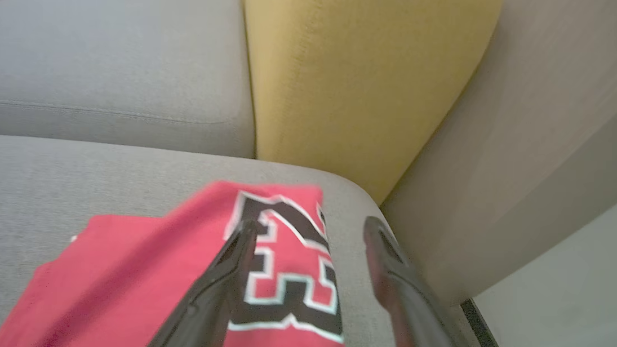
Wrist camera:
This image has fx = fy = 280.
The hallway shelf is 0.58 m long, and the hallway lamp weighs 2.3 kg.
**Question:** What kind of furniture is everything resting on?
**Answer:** A sofa

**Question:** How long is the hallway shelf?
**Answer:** 0.58 m

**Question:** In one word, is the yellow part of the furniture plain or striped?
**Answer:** Plain

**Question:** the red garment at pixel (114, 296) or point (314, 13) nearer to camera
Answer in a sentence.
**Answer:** The red garment at pixel (114, 296) is nearer the lens.

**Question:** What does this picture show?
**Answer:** A gripper's two dark fingers reach toward a piece of red fabric with a black and white design, lying on a sofa.

